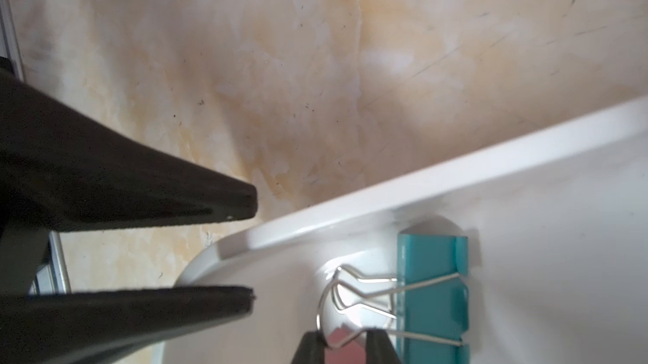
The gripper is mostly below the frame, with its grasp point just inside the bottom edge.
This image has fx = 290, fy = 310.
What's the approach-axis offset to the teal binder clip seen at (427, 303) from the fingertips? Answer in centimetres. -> Around 1.6 centimetres forward.
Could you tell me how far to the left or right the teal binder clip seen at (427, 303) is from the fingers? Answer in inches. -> 1.2 inches to the right.
